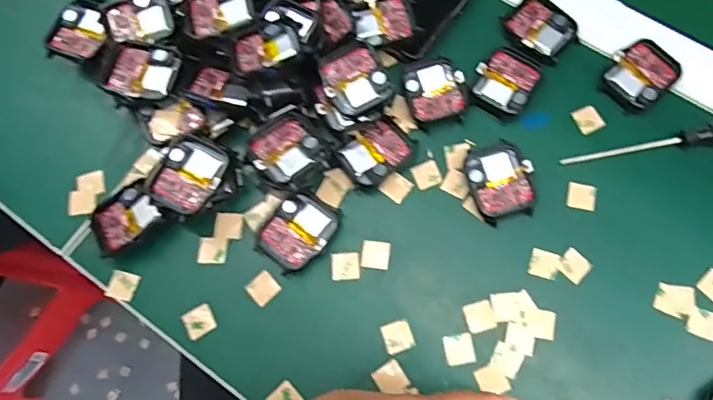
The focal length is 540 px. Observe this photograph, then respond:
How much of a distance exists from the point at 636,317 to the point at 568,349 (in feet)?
0.140

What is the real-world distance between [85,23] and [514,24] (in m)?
0.284

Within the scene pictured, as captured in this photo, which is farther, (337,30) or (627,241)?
(337,30)

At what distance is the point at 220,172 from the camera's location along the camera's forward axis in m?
0.319

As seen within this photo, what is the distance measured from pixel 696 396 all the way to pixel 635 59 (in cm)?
20.0

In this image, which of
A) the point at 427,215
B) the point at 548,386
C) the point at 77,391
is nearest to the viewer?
the point at 548,386

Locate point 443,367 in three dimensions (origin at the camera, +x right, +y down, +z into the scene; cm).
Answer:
(4.8, 9.1, 29.8)

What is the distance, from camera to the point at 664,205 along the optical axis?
1.010 feet

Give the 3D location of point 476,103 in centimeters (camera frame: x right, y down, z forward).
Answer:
(7.6, -6.1, 33.1)

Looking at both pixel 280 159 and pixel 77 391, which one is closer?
pixel 280 159

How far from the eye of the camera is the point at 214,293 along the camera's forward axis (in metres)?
0.326

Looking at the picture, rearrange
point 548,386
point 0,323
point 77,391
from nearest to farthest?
point 548,386, point 77,391, point 0,323

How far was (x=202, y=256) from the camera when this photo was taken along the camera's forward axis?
1.085ft

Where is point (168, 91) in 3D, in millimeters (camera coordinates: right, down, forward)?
(-111, -66, 331)

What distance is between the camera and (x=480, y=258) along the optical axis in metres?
0.311

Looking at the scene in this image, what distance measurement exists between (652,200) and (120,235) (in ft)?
1.032

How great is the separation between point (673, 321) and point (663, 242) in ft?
0.147

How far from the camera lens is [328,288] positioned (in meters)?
0.318

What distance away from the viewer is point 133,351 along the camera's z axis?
1046 mm

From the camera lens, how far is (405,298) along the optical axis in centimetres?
31.0

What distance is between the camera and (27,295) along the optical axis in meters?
1.186

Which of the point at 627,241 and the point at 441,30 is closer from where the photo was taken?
the point at 627,241

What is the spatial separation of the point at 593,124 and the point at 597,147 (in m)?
0.016
